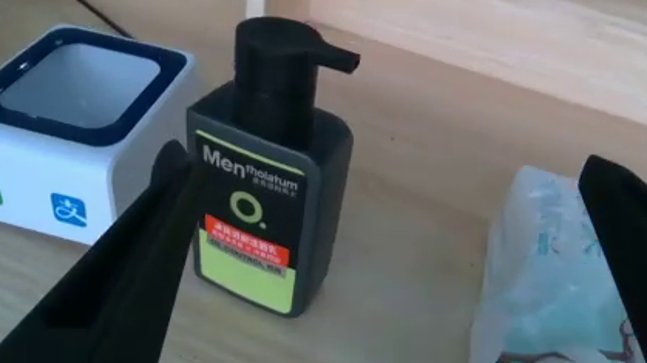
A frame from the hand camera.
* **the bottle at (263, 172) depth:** 20.9 centimetres
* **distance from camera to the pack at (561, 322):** 19.9 centimetres
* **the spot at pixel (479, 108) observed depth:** 42.6 centimetres
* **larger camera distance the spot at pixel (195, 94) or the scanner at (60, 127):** The spot at pixel (195, 94)
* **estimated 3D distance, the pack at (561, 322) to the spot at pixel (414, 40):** 34.6 centimetres
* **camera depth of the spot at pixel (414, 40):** 48.5 centimetres
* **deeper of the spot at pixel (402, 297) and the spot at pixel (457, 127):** The spot at pixel (457, 127)
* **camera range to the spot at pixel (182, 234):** 11.0 centimetres
